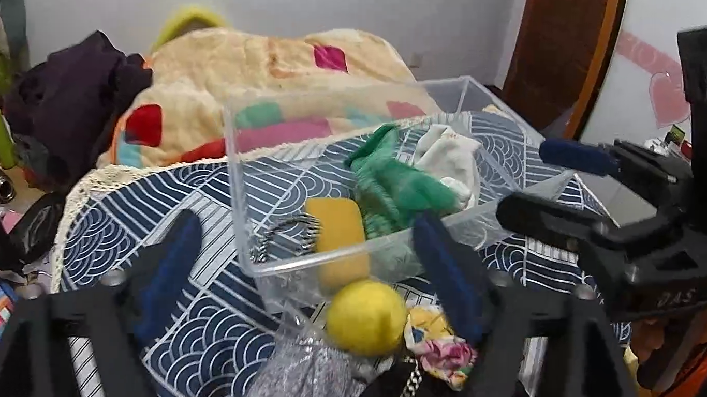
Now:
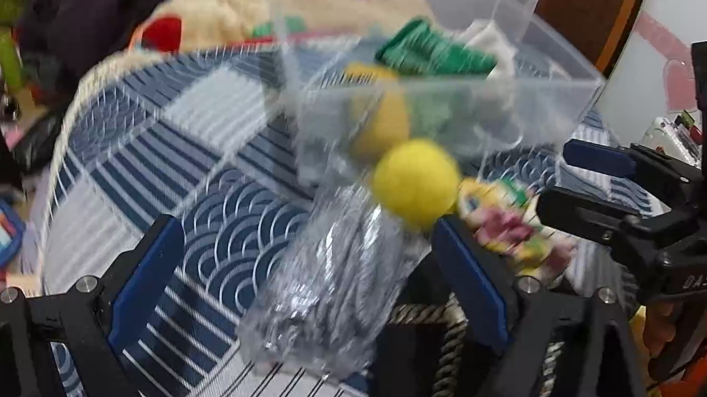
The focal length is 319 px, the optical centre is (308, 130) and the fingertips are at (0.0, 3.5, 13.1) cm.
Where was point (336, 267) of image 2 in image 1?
[293, 396]
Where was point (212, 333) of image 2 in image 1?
out of view
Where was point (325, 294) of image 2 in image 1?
out of view
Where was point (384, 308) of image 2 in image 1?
out of view
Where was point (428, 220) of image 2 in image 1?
[376, 352]
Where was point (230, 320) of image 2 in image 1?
out of view
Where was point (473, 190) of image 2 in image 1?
[419, 320]
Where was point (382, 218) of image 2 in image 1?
[331, 357]
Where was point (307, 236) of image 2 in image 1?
[269, 370]
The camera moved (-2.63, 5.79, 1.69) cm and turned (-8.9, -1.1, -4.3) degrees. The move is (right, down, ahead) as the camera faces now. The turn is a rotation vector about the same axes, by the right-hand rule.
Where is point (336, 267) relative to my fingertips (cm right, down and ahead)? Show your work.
Match in image 1: (293, 396)
Lens distortion: too large to triangulate
Depth by eye ≈ 12.2 cm
Right of the camera ≈ 1.2 cm
Down from the camera ≈ 5.7 cm
From the fingertips = (right, down, depth) - fingertips = (1.2, 5.7, 12.2) - (0.0, 3.5, 13.1) = (1.2, 2.2, -0.9) cm
Between the fingers? no
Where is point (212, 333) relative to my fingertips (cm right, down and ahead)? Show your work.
Match in image 1: out of view, so can't triangulate
Depth by eye ≈ 12.2 cm
Right of the camera ≈ -4.5 cm
Down from the camera ≈ 9.5 cm
From the fingertips = (right, down, depth) - fingertips = (-4.5, 9.5, 12.2) - (0.0, 3.5, 13.1) = (-4.5, 6.0, -0.9) cm
Between the fingers? no
